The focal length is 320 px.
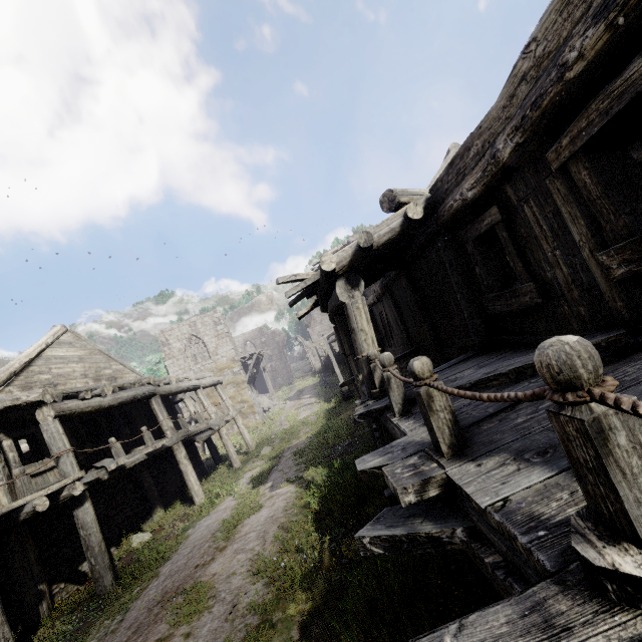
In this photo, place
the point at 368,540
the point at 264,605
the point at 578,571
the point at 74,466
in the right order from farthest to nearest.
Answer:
the point at 74,466 → the point at 264,605 → the point at 368,540 → the point at 578,571

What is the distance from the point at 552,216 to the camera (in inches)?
139

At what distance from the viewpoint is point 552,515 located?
1.46 metres

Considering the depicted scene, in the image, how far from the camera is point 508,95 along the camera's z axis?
3.51 metres

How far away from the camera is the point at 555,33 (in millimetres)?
2803

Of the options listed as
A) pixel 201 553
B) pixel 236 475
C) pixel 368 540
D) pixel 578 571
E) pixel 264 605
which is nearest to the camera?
pixel 578 571

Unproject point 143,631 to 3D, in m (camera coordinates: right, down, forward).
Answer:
(-2.91, 5.10, 5.28)

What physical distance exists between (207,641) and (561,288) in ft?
21.3

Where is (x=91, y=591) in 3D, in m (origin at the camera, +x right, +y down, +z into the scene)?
(-5.85, 6.90, 8.19)

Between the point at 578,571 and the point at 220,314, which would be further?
the point at 220,314

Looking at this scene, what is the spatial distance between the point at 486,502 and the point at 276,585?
15.5ft

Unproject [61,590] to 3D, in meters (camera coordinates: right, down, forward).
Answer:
(-7.18, 7.46, 8.89)

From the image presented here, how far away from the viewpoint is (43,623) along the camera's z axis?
7738mm

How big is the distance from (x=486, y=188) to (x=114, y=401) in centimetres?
1248

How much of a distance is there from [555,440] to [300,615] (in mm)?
4349

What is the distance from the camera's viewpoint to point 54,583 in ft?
28.9

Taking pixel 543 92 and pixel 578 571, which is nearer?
pixel 578 571

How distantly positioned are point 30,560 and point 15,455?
2.93 m

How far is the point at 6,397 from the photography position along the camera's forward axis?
29.6 feet

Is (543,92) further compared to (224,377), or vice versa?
(224,377)

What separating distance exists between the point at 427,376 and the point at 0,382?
1372 cm

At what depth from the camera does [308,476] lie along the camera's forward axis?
32.0ft

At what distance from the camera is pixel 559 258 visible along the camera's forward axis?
11.9 ft
